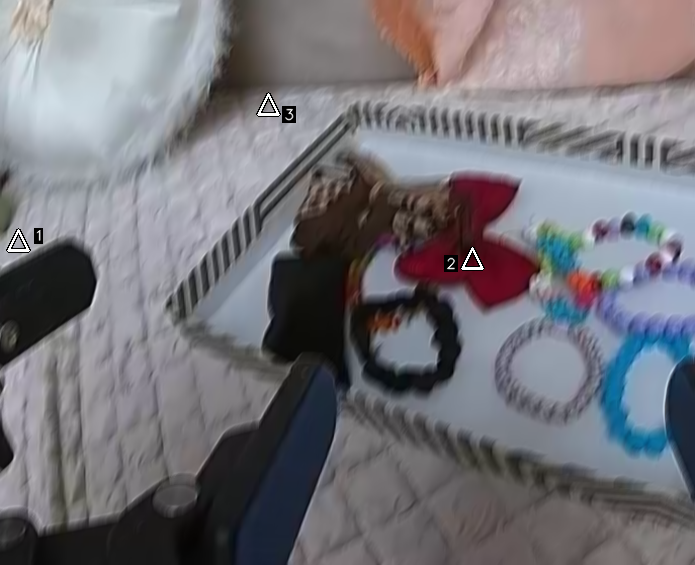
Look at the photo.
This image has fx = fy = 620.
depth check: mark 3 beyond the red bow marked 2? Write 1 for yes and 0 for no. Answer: 1
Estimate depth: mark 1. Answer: About 60.2 cm
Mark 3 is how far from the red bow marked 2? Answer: About 37.2 cm
